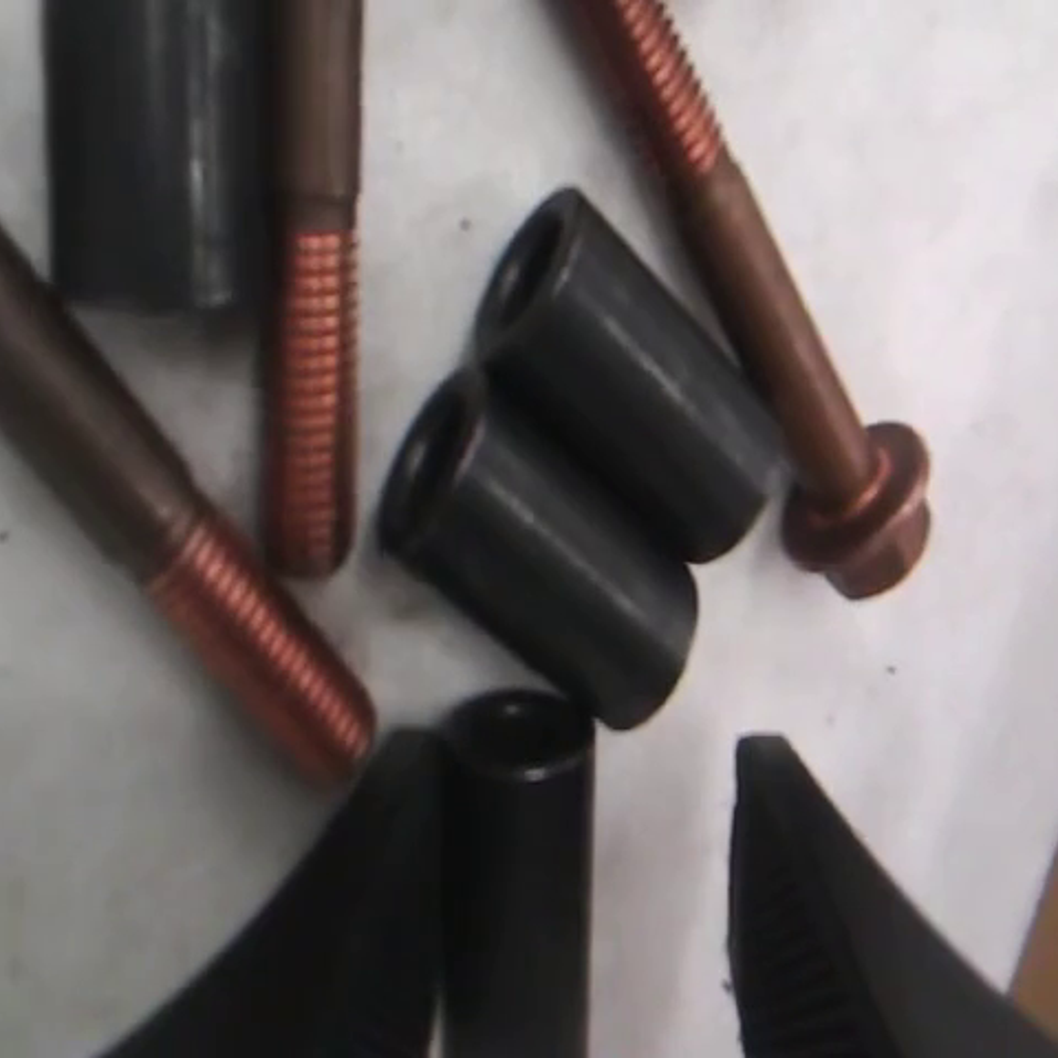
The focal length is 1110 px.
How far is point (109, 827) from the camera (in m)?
0.113
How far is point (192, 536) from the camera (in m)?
0.098
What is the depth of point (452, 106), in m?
0.108
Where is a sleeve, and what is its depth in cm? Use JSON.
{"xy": [519, 882], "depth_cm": 11.3}
